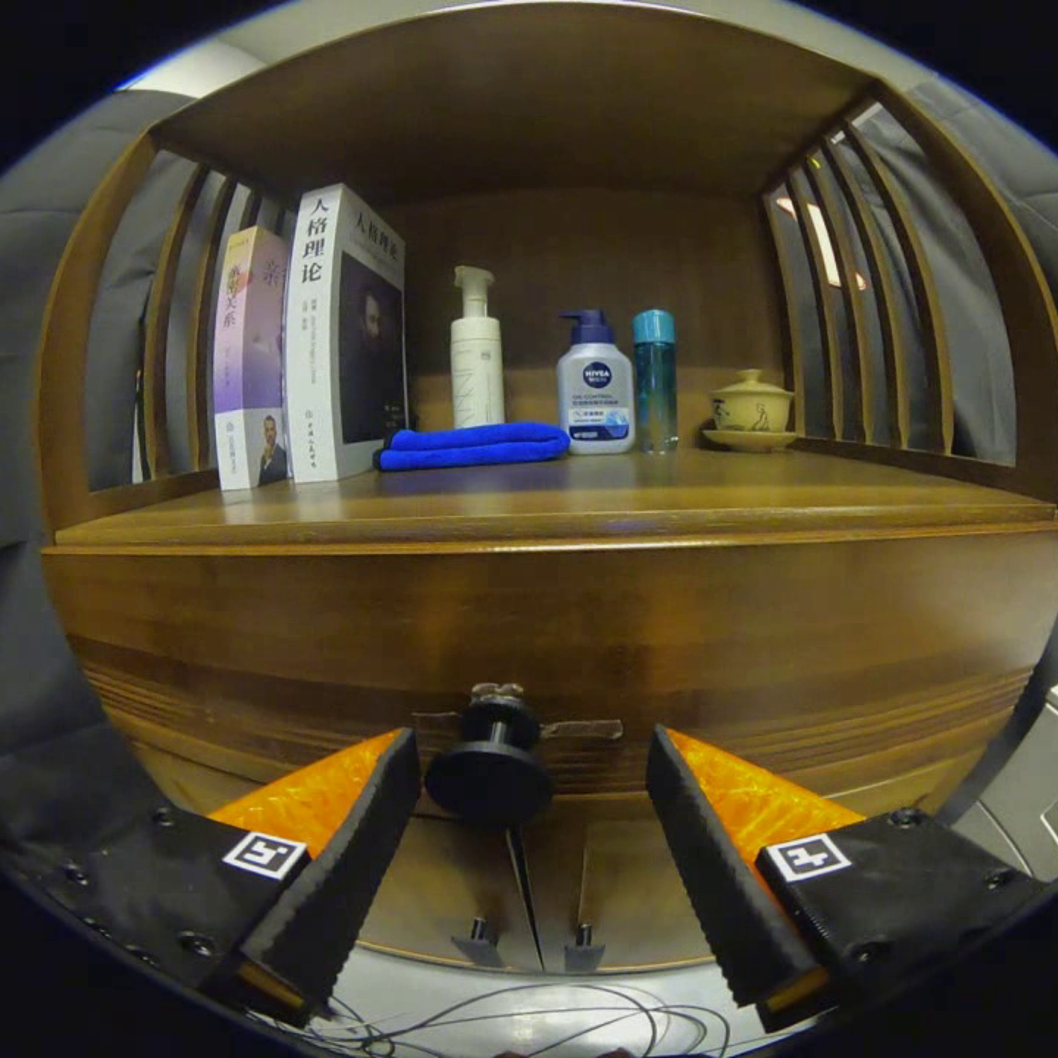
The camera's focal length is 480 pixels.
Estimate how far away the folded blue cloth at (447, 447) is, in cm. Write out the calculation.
Real size ≈ 13.4 cm
Endpoints: (380, 453), (569, 439)
Size in the image = sqrt((569 - 380)^2 + (453 - 439)^2) = 190 px
Depth = focal length * real size / size in the image = 480 * 13.4 / 190 = 33.9 cm
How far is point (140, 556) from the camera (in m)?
0.153
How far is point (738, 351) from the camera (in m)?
0.444
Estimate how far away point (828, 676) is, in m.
0.153
